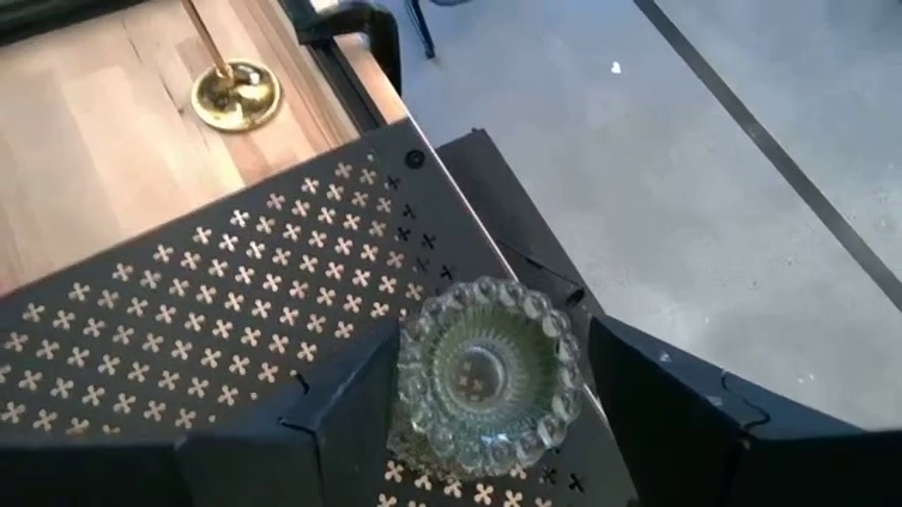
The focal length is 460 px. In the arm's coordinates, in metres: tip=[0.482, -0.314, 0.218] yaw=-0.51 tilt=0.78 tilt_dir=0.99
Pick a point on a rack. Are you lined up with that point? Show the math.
Rack: at (212, 295)
Going straight down, the gripper lands at: (501, 335)
Offset right in the image ≈ -0.103 m
Offset up in the image ≈ 0.030 m
Image right, in the arm's axes = (cos(yaw), sin(yaw)) = (cos(-0.51), sin(-0.51)) = (0.873, -0.488)
Image up, in the arm's axes = (-sin(yaw), cos(yaw)) = (0.488, 0.873)
Move = offset right × image right + offset up × image up = -0.103 × (0.873, -0.488) + 0.030 × (0.488, 0.873) = (-0.075, 0.076) m
New position = tip + move = (0.482, -0.314) + (-0.075, 0.076) = (0.407, -0.238) m
Length of the move = √((-0.075)² + 0.076²) = 0.107 m
Lined up (within 0.02 m)? 0.107 ≥ 0.02, so no
